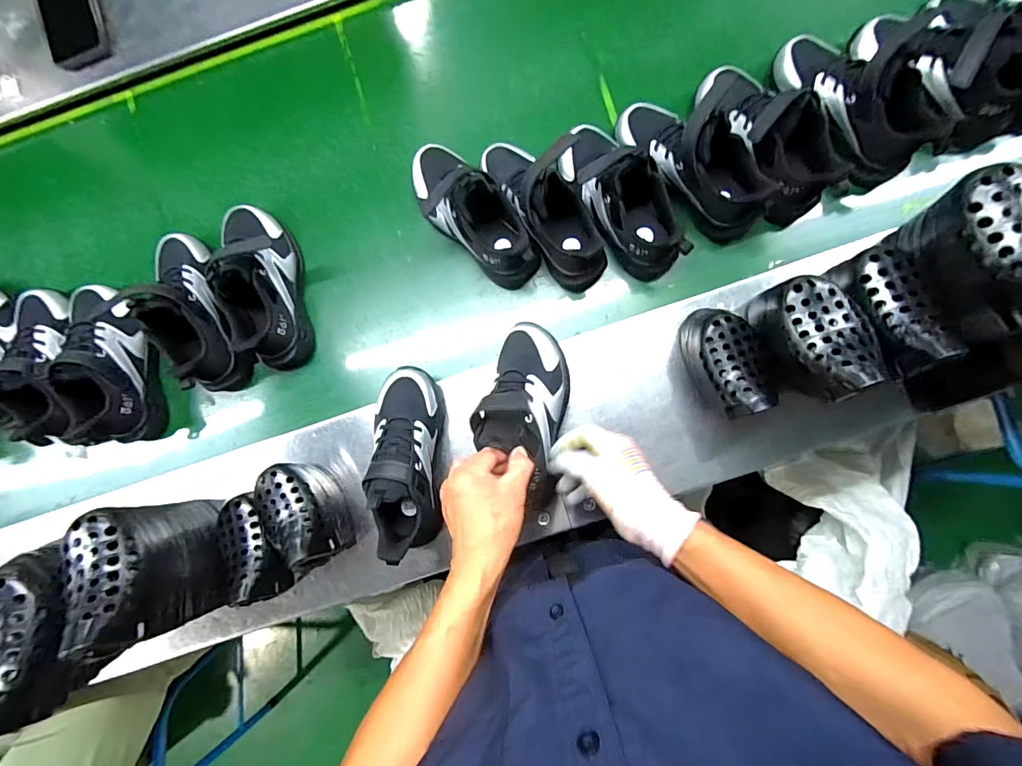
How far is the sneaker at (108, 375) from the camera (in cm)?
57.8
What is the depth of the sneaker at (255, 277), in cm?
56.9
